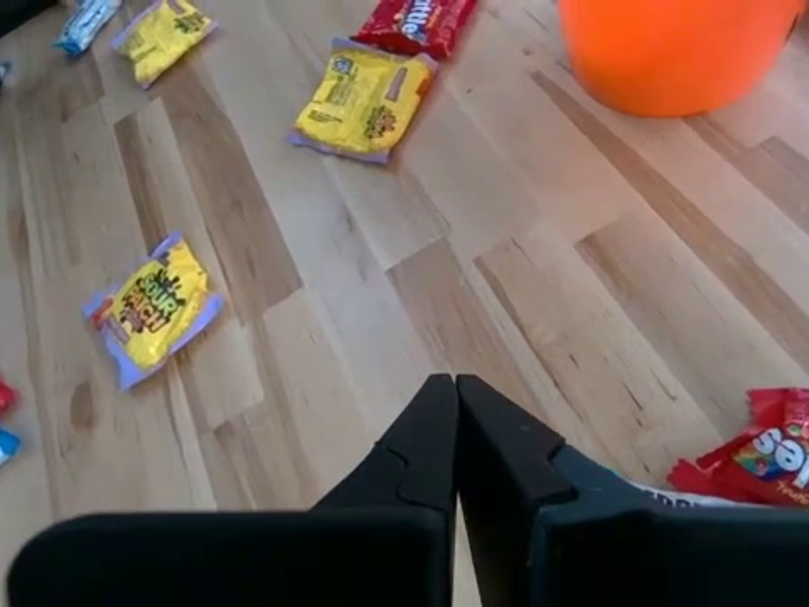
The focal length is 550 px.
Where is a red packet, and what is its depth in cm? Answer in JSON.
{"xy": [415, 26], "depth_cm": 35.9}
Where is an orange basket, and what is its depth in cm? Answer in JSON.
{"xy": [669, 56], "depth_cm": 24.9}
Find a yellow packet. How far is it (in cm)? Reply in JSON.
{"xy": [354, 118], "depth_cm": 34.7}
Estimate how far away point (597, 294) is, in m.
0.264
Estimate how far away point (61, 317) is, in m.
0.359
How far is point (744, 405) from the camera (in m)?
0.227
